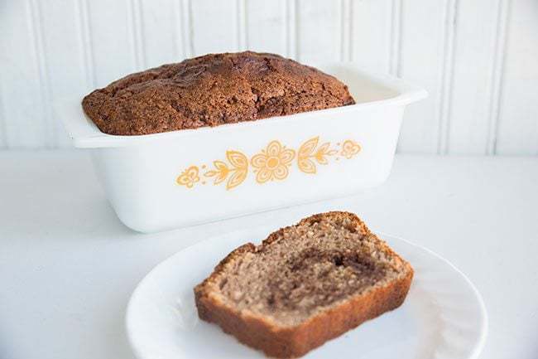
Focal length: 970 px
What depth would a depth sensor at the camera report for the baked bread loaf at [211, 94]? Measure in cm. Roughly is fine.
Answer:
67 cm
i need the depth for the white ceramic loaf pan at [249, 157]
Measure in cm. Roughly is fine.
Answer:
67 cm
